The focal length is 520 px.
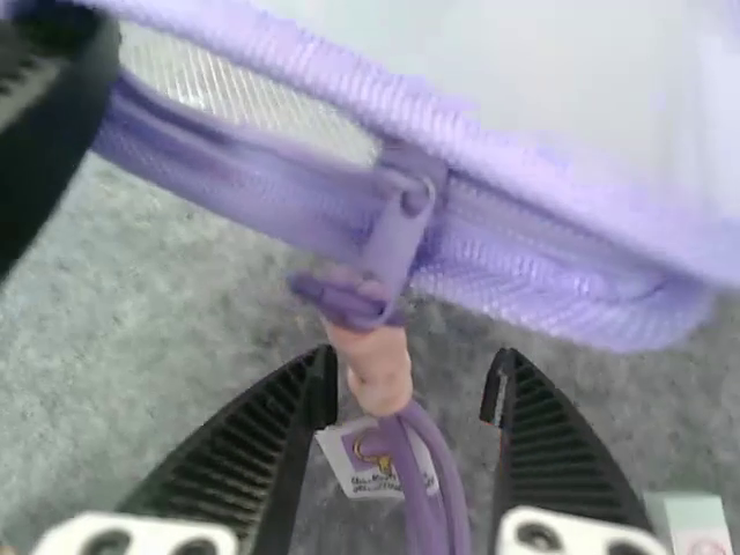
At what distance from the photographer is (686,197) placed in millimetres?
181

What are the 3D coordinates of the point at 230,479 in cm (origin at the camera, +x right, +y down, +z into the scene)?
(-2.5, 3.3, 8.6)

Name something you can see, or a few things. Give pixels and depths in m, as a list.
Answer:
- pink charm (372, 360): 0.116 m

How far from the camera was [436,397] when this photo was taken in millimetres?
170

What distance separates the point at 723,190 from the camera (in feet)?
0.59

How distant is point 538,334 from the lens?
174 millimetres

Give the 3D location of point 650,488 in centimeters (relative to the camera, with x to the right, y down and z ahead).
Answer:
(8.2, 6.4, 15.9)

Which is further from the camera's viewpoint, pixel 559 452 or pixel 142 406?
pixel 142 406

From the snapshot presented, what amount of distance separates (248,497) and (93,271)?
0.14 metres

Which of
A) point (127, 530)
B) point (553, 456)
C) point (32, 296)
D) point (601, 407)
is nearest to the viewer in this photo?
point (127, 530)

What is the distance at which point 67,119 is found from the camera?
3.52 inches

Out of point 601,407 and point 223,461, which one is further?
point 601,407

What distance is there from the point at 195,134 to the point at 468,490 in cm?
12.8

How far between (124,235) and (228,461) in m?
0.13

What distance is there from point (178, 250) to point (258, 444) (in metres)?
0.12

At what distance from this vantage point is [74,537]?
0.228 feet

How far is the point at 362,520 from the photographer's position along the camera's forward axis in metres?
0.16

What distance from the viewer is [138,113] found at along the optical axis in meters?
0.10
